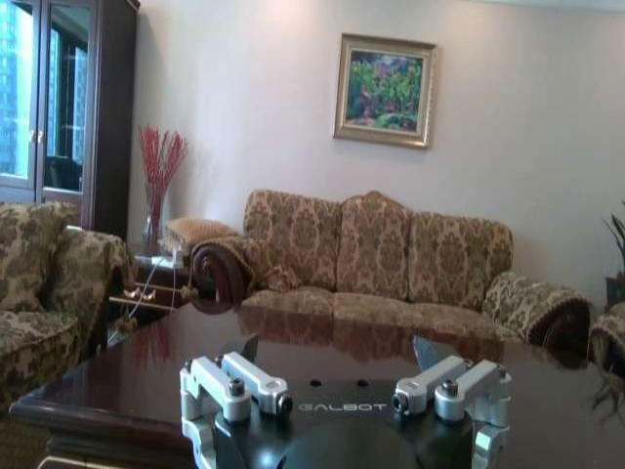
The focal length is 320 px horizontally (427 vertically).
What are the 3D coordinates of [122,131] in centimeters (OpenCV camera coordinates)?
(-167.3, -68.5, 271.5)

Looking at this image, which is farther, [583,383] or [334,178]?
[334,178]

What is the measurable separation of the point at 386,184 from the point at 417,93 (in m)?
0.622

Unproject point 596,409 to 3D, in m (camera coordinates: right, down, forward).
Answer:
(0.785, 0.364, 0.886)

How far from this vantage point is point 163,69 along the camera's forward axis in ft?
9.207

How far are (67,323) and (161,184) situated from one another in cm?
163.0

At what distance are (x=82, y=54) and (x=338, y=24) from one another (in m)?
2.049

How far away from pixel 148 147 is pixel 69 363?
1.726 m

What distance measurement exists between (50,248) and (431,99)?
2.620 meters

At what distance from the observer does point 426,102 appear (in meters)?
2.654

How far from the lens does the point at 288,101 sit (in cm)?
274.2

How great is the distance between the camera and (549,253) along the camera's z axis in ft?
8.577

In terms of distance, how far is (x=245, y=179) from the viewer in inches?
109.37

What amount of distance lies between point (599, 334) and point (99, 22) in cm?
356.5

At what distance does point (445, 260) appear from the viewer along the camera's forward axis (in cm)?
233.2

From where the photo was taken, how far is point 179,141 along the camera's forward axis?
277.7cm

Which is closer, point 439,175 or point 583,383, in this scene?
point 583,383

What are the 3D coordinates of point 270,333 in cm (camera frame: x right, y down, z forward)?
(-17.0, 26.3, 115.8)

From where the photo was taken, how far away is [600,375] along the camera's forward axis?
115.3 cm

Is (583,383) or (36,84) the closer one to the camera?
(583,383)

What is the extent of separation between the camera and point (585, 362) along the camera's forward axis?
1.276m
